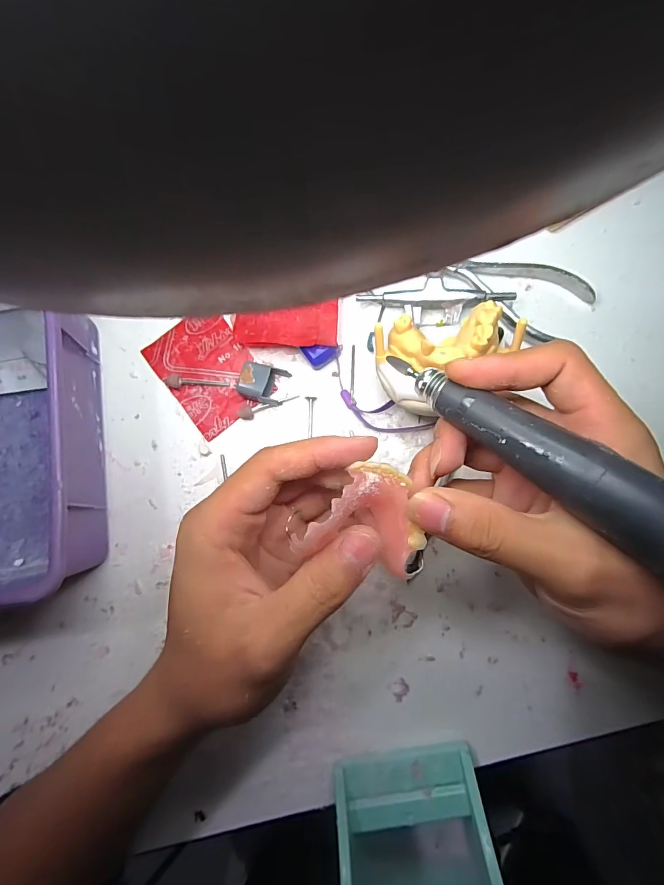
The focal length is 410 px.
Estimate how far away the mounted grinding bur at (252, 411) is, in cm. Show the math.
Edge pixels: (240, 408), (299, 398)
Actual size ≈ 4.0 cm
Size in pixels = √((299 − 240)² + (408 − 398)²) = 60 px
Depth = focal length × actual size / size in pixels = 410 × 4.0 / 60 = 27.3 cm
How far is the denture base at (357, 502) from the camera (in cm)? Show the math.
Edge pixels: (290, 536), (426, 536)
Actual size ≈ 5.4 cm
Size in pixels = 426 − 290 = 136 px
Depth = focal length × actual size / size in pixels = 410 × 5.4 / 136 = 16.3 cm
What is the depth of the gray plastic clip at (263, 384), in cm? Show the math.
Edge pixels: (244, 363), (290, 377)
Actual size ≈ 3.2 cm
Size in pixels = √((290 − 244)² + (377 − 363)²) = 48 px
Depth = focal length × actual size / size in pixels = 410 × 3.2 / 48 = 27.3 cm
